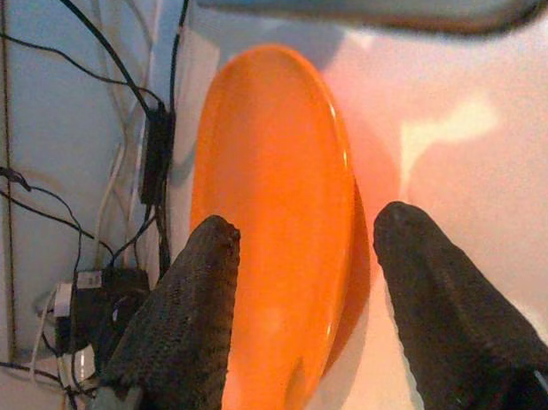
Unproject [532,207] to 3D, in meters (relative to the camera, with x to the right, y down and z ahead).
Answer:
(0.059, 0.001, 0.081)

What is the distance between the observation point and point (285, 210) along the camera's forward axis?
19.6 cm

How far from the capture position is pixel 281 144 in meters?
0.200

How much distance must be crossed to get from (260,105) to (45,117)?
37.0 cm

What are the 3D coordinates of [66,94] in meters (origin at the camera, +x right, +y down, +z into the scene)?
(-0.258, -0.138, 0.451)

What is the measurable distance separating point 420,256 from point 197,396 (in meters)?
0.053

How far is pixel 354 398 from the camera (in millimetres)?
133

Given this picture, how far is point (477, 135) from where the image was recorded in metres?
0.095

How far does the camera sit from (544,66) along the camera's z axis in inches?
3.21

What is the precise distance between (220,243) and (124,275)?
53.4 centimetres

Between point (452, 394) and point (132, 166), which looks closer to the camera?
point (452, 394)

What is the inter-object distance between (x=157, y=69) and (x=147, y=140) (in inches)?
3.74

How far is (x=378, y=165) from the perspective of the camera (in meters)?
0.125

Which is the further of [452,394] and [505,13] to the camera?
[505,13]

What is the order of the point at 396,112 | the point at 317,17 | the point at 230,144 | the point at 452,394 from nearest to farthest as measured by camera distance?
the point at 452,394
the point at 396,112
the point at 317,17
the point at 230,144

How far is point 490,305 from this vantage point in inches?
2.47

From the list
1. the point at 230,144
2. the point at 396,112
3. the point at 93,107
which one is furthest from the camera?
the point at 93,107

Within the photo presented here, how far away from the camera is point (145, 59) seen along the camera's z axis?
0.473 meters

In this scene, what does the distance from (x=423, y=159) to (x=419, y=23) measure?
42 mm

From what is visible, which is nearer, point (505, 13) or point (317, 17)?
point (505, 13)

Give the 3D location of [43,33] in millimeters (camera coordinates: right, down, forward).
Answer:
(-262, -196, 413)

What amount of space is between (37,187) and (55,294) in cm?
16.2

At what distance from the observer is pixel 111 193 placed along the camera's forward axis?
1.752 feet
